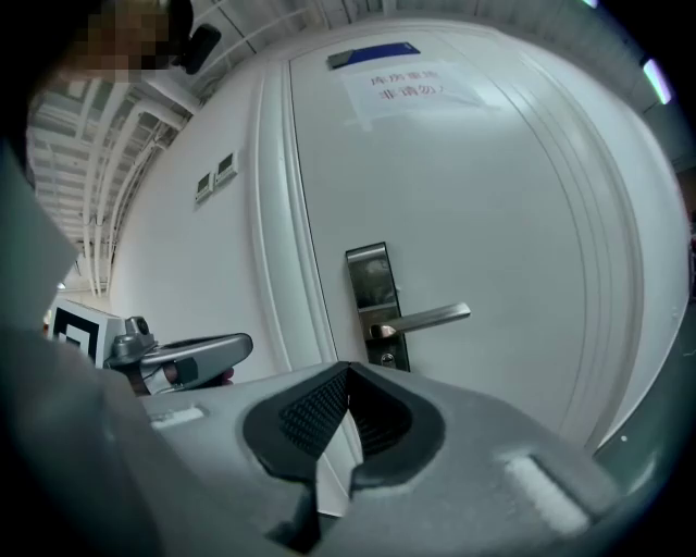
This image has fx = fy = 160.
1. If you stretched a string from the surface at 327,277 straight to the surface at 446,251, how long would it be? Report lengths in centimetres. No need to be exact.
about 20 cm
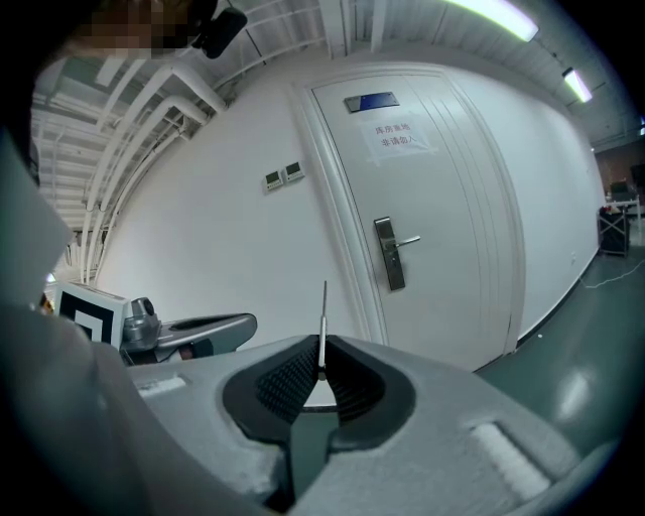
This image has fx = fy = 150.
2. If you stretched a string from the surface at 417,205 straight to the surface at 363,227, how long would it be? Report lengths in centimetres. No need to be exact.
about 27 cm
